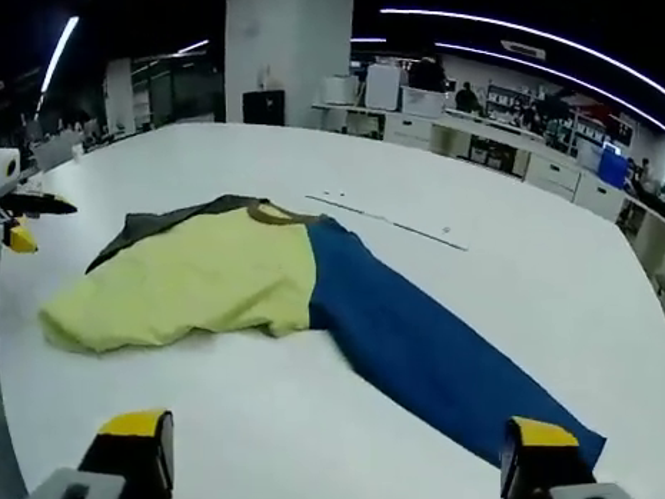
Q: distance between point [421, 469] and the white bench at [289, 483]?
Estimated: 9 cm.
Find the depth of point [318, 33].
About 251 cm from the camera.
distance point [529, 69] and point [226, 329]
The distance is about 649 cm.
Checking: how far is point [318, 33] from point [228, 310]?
Somewhere around 319 cm.
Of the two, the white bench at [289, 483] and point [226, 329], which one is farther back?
The farther one is point [226, 329].
